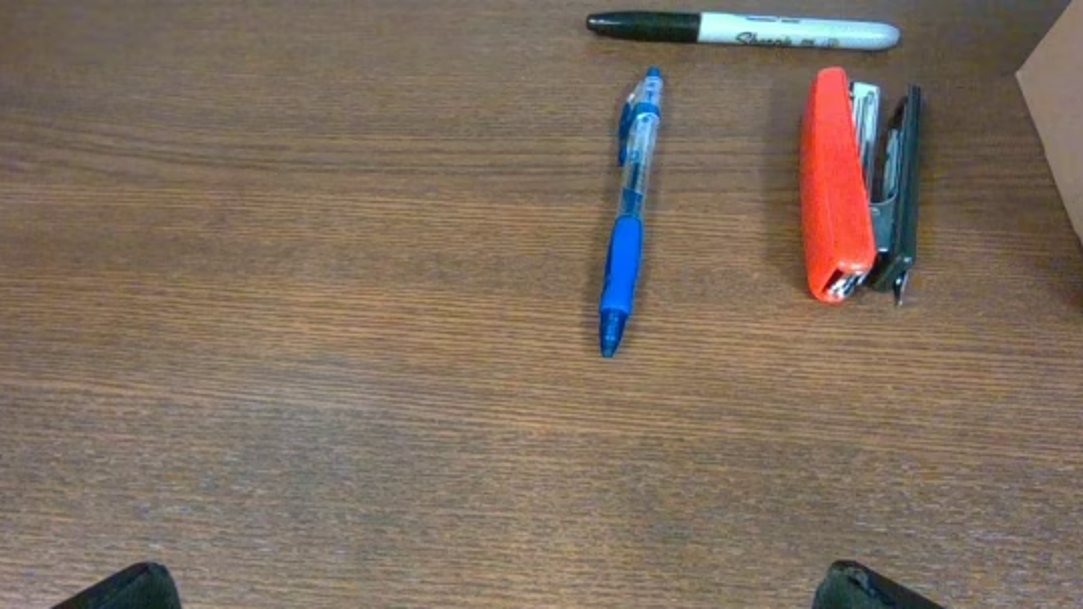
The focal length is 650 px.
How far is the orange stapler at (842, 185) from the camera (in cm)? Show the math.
Actual size ≈ 4.0 cm
Endpoints: (802, 184), (916, 189)
Size in pixels = sqrt((916 - 802)^2 + (189 - 184)^2) = 114 px
Distance = focal length * actual size / size in pixels = 650 * 4.0 / 114 = 22.8 cm
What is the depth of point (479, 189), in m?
0.266
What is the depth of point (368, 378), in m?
0.230
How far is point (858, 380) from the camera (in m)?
0.218
